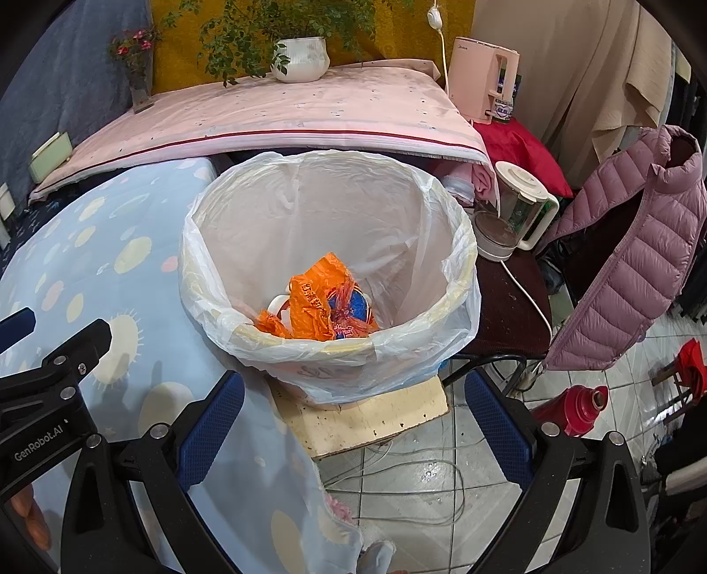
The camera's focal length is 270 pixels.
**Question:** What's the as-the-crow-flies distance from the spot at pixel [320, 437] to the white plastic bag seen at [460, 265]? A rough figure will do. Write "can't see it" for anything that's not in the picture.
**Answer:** The spot at pixel [320, 437] and the white plastic bag seen at [460, 265] are 293 millimetres apart.

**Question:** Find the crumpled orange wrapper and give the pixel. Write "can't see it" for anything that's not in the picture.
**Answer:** [323, 305]

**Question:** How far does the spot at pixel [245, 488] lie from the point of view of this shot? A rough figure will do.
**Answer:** The spot at pixel [245, 488] is at a depth of 127 millimetres.

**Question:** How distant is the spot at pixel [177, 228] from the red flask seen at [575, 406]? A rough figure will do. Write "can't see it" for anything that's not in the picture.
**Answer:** Measured point to point, the red flask seen at [575, 406] and the spot at pixel [177, 228] are 923 millimetres apart.

